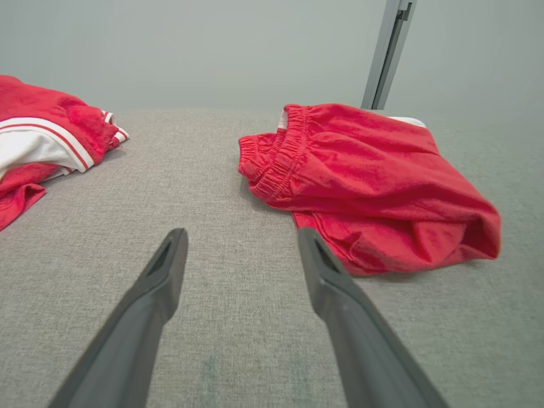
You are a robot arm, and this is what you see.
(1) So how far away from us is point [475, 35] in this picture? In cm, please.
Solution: Point [475, 35] has a depth from the camera of 67.0cm.
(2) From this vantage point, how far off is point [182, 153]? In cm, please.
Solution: The distance from the camera to point [182, 153] is 29.6cm.
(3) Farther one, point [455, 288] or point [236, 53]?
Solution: Given point [455, 288] and point [236, 53], the farther one from the lens is point [236, 53].
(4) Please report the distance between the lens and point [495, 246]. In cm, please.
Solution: Point [495, 246] has a depth from the camera of 18.4cm.
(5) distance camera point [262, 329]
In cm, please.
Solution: Point [262, 329] is at a depth of 15.8cm.
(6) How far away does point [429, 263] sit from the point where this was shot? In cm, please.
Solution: Seen from the camera, point [429, 263] lies at a depth of 17.3cm.
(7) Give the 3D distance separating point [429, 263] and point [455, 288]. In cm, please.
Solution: In the real scene, point [429, 263] and point [455, 288] are separated by 3.2cm, point to point.
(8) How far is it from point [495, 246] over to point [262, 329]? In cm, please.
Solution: distance from point [495, 246] to point [262, 329] is roughly 15.8cm
